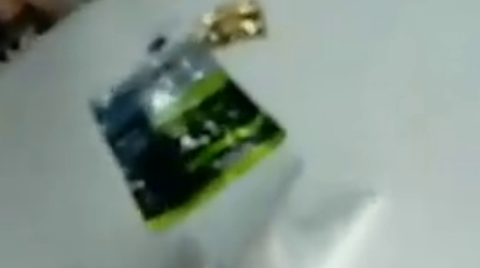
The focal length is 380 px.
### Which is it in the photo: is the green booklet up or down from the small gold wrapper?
down

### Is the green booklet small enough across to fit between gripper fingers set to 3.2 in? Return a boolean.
false

